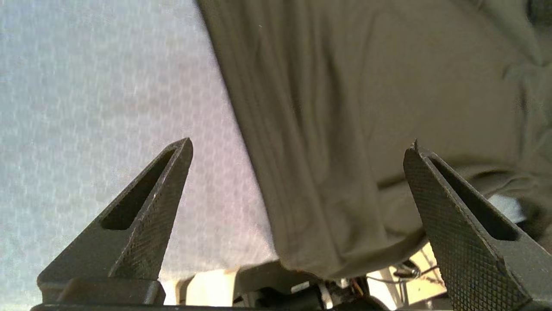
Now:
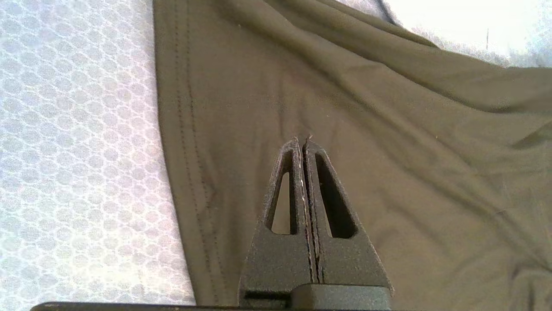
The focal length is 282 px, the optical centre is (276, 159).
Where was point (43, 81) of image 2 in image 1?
out of view
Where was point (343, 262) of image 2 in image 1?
on the gripper
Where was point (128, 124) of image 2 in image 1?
out of view
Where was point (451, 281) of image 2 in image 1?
[441, 74]
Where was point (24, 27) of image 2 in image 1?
out of view
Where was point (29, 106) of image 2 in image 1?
out of view
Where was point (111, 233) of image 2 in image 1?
out of view
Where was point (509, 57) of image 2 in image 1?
out of view
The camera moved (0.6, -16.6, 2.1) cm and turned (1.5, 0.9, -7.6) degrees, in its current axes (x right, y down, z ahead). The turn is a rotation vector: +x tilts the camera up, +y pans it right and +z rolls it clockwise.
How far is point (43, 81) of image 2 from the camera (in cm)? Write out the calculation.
In image 1: out of view, so can't triangulate
Estimated depth ~ 13.7 cm
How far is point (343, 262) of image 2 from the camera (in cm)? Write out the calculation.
In image 1: it moves with the camera, so can't triangulate
Estimated depth ~ 7.4 cm
